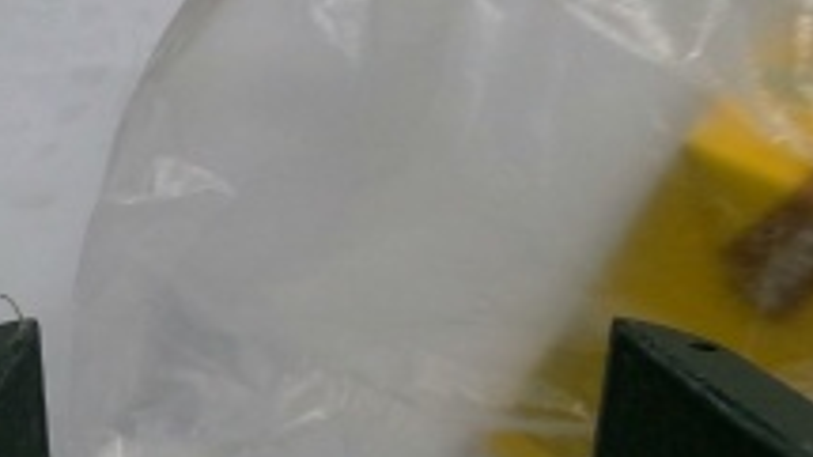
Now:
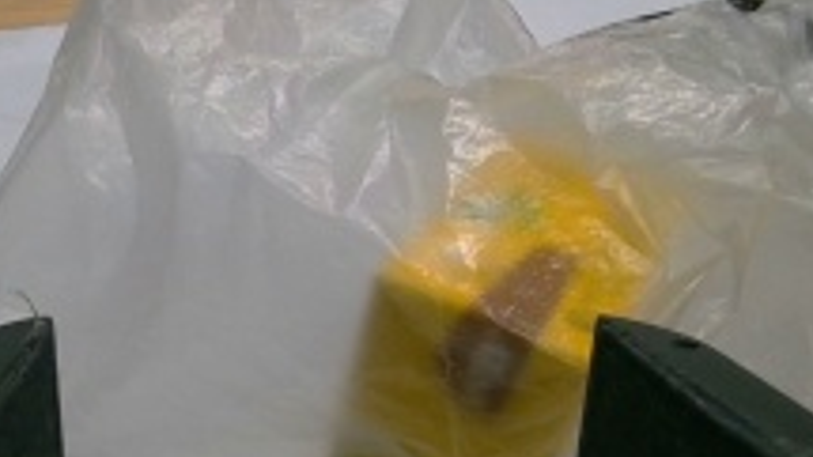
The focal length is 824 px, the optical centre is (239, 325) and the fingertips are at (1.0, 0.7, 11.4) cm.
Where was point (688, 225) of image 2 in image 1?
out of view
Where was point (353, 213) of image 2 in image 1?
[694, 63]
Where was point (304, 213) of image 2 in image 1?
[627, 60]
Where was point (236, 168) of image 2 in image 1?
[536, 4]
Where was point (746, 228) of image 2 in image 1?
out of view
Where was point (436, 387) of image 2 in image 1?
[728, 279]
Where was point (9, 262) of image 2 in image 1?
[200, 108]
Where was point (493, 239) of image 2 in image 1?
out of view
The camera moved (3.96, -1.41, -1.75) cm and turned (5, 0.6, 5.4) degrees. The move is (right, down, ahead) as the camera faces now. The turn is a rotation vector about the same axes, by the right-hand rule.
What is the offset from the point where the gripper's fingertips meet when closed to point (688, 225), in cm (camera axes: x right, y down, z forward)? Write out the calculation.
In image 1: out of view, so can't triangulate
Depth ≈ 14.1 cm
Right of the camera = (x − centre x) × depth / focal length = (688 − 239) × 14.1 / 824 = 7.7 cm
Down from the camera = (y − centre y) × depth / focal length = (225 − 325) × 14.1 / 824 = -1.7 cm
Offset = (right, down, depth) − fingertips = (7.7, -1.7, 14.1) − (1.0, 0.7, 11.4) = (6.7, -2.4, 2.7) cm
Is that point where the fingertips would close? no
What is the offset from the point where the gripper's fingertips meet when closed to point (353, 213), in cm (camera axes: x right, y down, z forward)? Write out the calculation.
In image 1: (694, 63)
Lens distortion: small
Without the rotation = (694, 63) rotated by (-5, -0.6, -5.4) degrees = (649, 102)
Parallax in x = 649 − 353 = 296 px
Pixels from centre = 649 − 239 = 410 px
Depth = (focal length × move right − pixels from centre × move ahead) / parallax = (824 × 3.96 − 410 × (-1.75)) / 296 = (3263.04 − (-717.5)) / 296 = 3980.54 / 296 = 13.4 cm
Right of the camera = (x − centre x) × depth / focal length = (353 − 239) × 13.4 / 824 = 1.9 cm
Down from the camera = (y − centre y) × depth / focal length = (213 − 325) × 13.4 / 824 = -1.8 cm
Offset = (right, down, depth) − fingertips = (1.9, -1.8, 13.4) − (1.0, 0.7, 11.4) = (0.9, -2.5, 2.0) cm
Is that point where the fingertips would close? no
